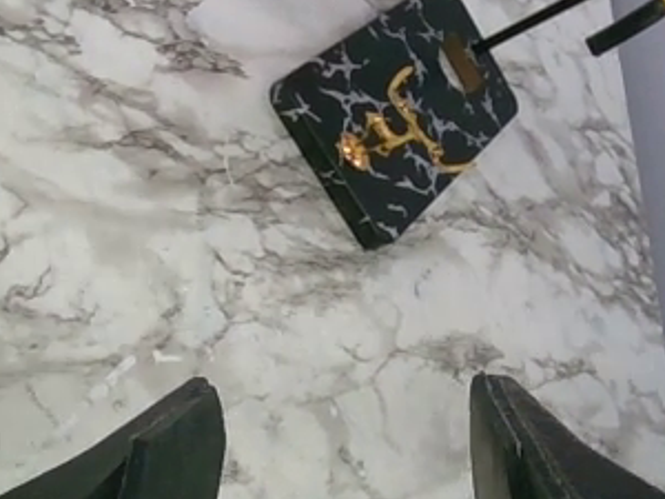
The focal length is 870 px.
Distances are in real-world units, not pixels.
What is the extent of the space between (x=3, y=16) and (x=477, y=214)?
40.7cm

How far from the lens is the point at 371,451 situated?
1.915 ft

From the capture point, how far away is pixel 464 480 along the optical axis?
0.639 m

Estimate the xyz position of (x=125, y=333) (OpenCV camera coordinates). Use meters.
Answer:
(-0.114, 0.047, 0.485)

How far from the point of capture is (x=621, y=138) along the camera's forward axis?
97.4 centimetres

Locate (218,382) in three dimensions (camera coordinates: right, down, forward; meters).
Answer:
(-0.067, 0.079, 0.517)

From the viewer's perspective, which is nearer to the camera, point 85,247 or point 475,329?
point 85,247

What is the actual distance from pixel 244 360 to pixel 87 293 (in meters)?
0.107

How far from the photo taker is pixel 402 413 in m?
0.614

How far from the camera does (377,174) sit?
63.6 cm

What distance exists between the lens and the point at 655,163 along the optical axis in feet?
3.266

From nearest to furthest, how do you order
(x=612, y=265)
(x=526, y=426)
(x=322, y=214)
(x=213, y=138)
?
1. (x=526, y=426)
2. (x=213, y=138)
3. (x=322, y=214)
4. (x=612, y=265)

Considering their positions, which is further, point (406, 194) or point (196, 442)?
point (406, 194)

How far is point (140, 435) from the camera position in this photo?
0.112 meters

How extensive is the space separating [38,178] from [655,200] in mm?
735

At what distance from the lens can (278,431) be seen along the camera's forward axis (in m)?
0.536

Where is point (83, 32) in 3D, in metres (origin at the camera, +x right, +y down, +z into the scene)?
(-0.145, -0.126, 0.520)

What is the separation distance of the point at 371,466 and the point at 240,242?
174mm

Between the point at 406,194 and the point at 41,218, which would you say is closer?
the point at 41,218

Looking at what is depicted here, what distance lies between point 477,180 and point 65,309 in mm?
404

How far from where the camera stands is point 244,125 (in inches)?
23.16

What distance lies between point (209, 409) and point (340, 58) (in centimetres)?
53.1

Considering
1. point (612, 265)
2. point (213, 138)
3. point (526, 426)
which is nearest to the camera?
point (526, 426)
